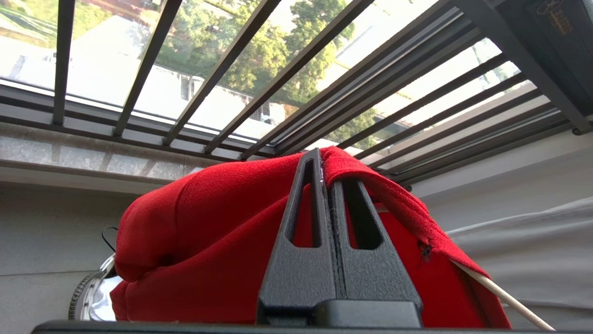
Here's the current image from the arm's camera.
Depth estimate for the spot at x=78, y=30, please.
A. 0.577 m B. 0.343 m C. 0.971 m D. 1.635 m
A
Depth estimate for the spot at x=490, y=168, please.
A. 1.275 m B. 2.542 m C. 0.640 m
A
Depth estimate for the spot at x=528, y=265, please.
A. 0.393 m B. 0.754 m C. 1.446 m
B
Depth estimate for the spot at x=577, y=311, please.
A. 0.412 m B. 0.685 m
B
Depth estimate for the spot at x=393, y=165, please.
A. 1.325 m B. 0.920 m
A
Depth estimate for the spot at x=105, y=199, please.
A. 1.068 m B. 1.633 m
A
